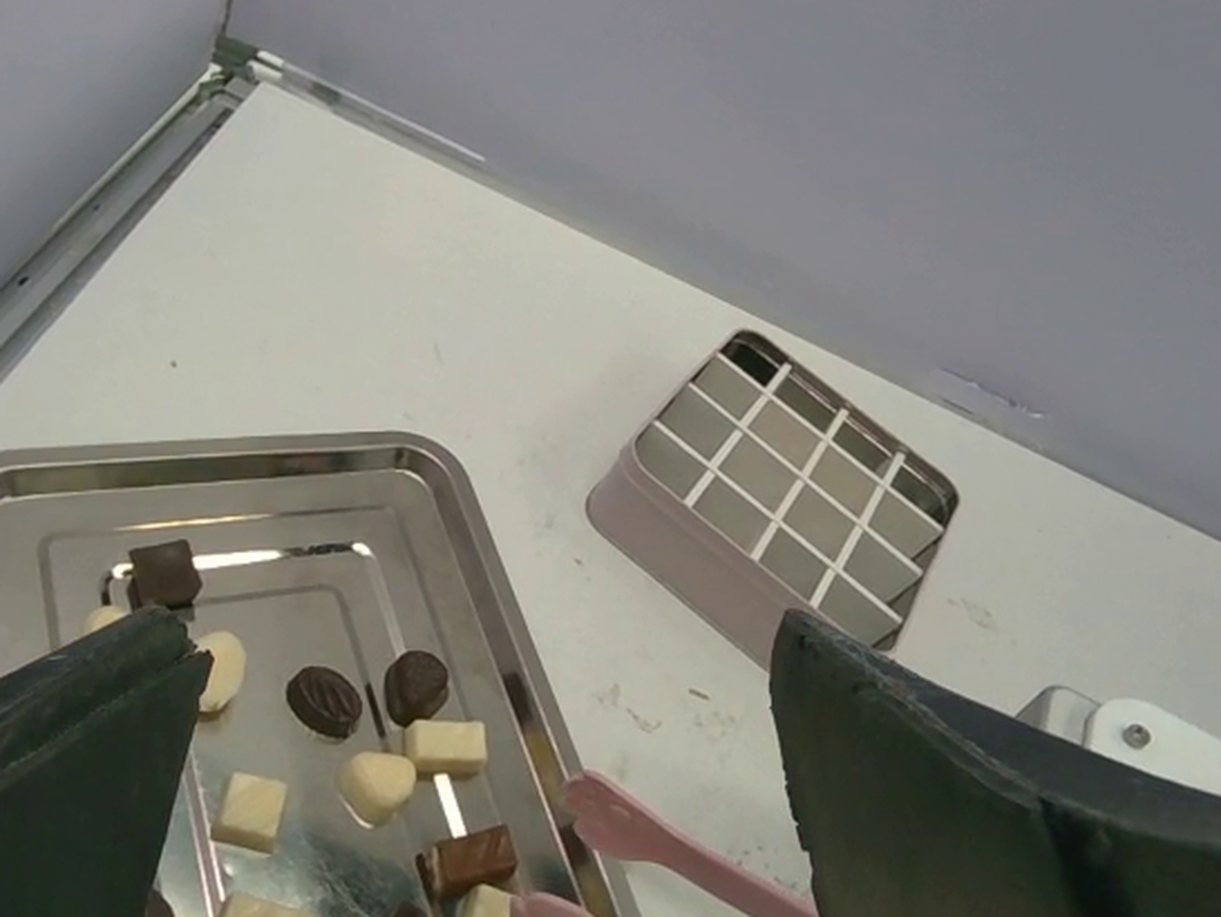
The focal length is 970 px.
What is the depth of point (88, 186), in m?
0.61
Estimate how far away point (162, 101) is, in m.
0.67
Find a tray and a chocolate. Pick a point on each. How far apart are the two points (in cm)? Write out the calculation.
Tray: pixel (332, 524), depth ≈ 49.7 cm
Chocolate: pixel (325, 698), depth ≈ 42.6 cm
Difference in the image plane ≈ 7.7 cm
Depth difference = 49.7 - 42.6 = 7.1 cm
Distance = √(difference in the image plane² + depth difference²) = √(7.7² + 7.1²) = 10.5 cm
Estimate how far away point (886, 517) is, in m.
0.59
